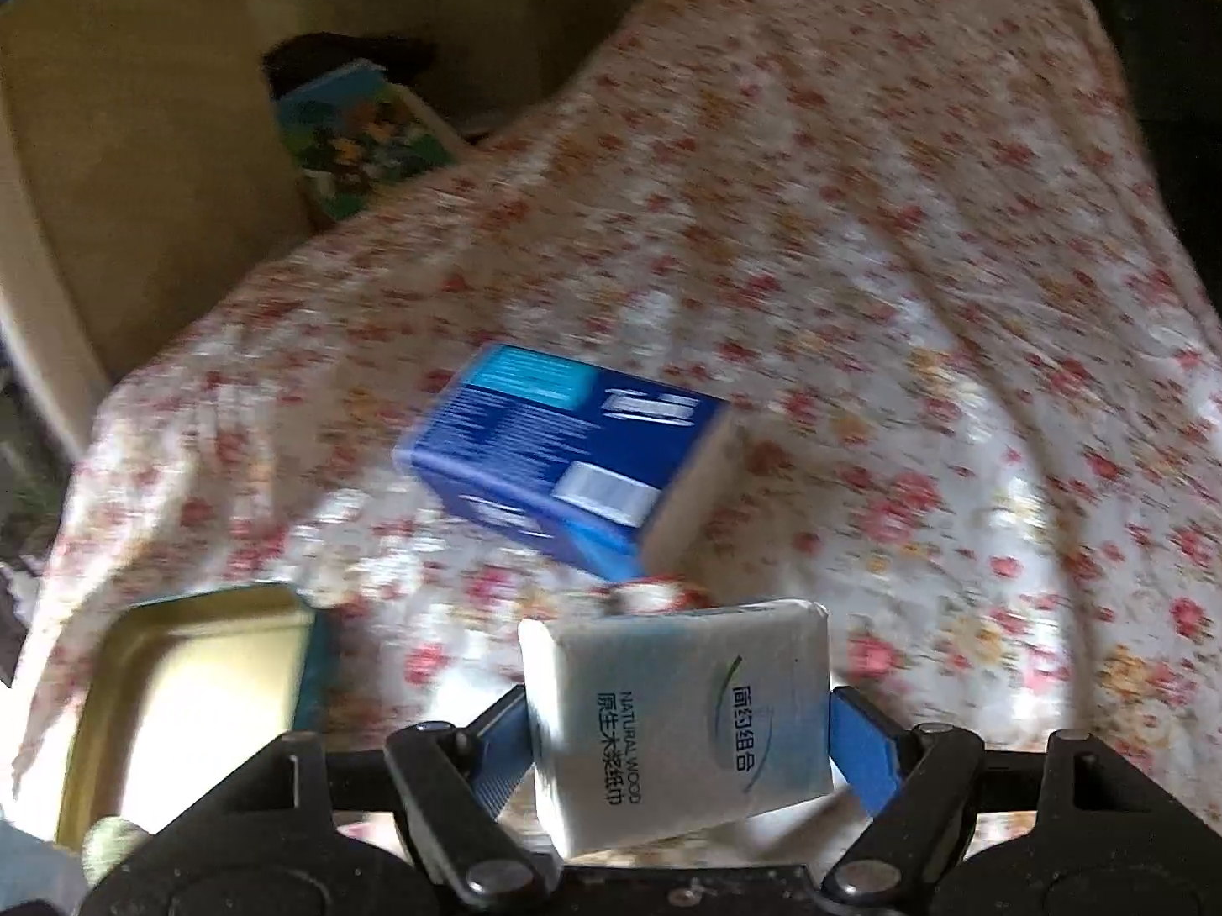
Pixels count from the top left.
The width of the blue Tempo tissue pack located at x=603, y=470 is 9 centimetres.
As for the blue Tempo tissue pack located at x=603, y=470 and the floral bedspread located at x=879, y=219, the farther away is the floral bedspread.
